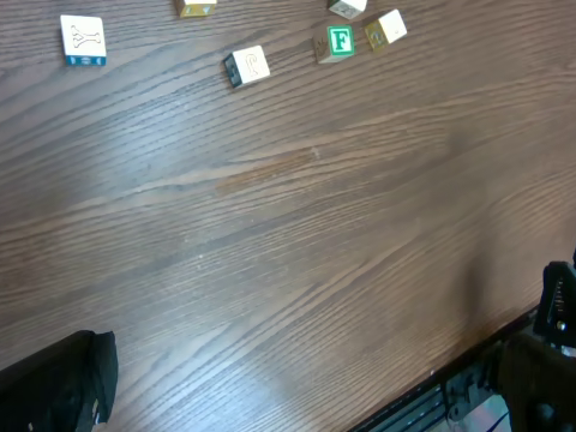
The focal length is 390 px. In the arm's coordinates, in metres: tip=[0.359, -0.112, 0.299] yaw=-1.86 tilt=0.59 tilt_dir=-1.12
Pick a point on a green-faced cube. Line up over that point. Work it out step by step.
Green-faced cube: pixel (335, 37)
Where the gripper would land: (149, 229)
Gap right in the image ≈ 0.183 m
Gap up in the image ≈ 0.199 m
Image right, in the arm's axes = (cos(yaw), sin(yaw)) = (cos(-1.86), sin(-1.86)) = (-0.285, -0.958)
Image up, in the arm's axes = (-sin(yaw), cos(yaw)) = (0.958, -0.285)
Move = gap right × image right + gap up × image up = 0.183 × (-0.285, -0.958) + 0.199 × (0.958, -0.285) = (0.138, -0.232) m
Goal = tip + move = (0.359, -0.112) + (0.138, -0.232) = (0.497, -0.344) m
Distance to move = √(0.138² + (-0.232)²) = 0.270 m
Already lined up (within 0.02 m)? 0.270 ≥ 0.02, so no
